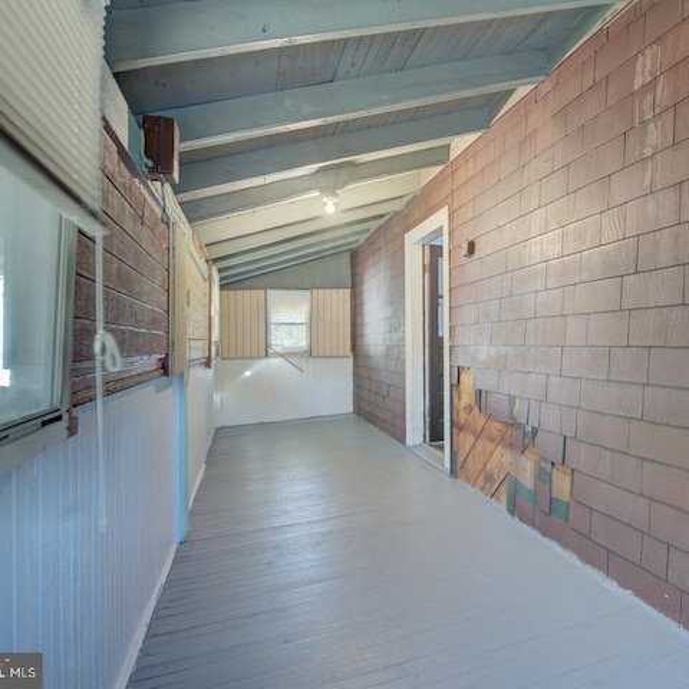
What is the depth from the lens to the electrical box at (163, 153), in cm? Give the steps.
Edges: (158, 114), (159, 179)
True size across the view ≈ 28.6 cm
Apparent size = √((159 − 158)² + (179 − 114)²) = 65 px
Focal length ≈ 420 px
Depth = focal length × true size / apparent size = 420 × 28.6 / 65 = 184.8 cm
